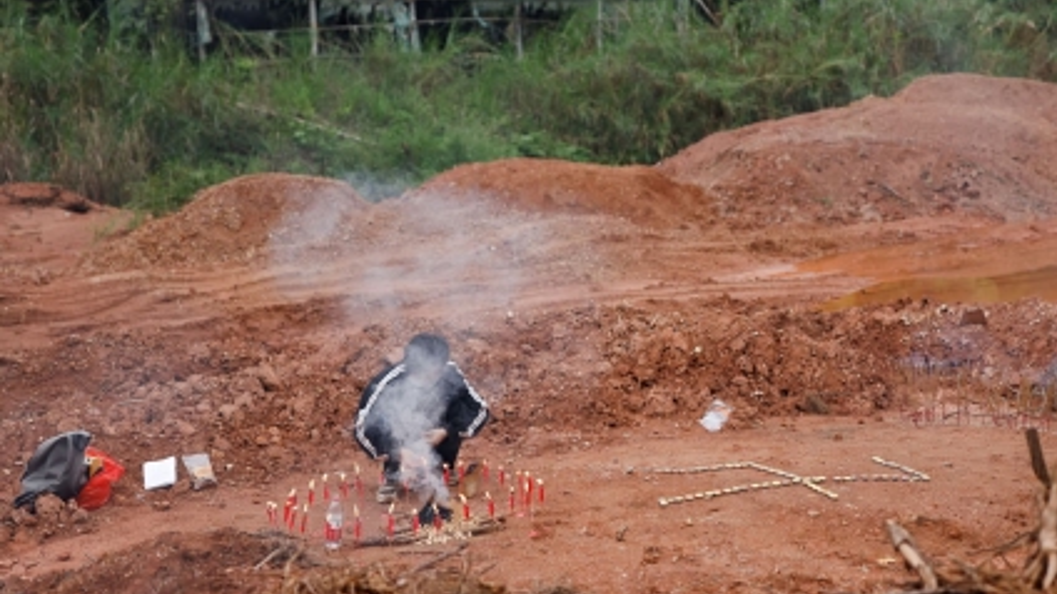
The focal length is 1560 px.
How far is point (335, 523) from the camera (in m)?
7.109
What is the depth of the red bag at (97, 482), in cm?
826.6
